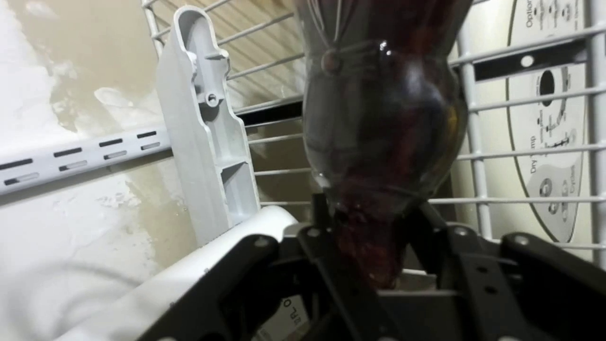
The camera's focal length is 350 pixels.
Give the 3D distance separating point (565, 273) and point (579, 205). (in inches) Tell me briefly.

Between point (565, 273) and point (579, 205), the distance is 14.5 in.

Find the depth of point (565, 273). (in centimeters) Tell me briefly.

The camera is separated from point (565, 273) by 10.1 cm.

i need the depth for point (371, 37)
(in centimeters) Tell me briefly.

Along the camera's viewing axis, point (371, 37) is 11.5 cm out.

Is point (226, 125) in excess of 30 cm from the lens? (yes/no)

No.

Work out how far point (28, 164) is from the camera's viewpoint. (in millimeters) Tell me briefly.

Along the camera's viewing axis, point (28, 164) is 236 mm out.

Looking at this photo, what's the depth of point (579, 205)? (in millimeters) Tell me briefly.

The depth of point (579, 205) is 388 mm.

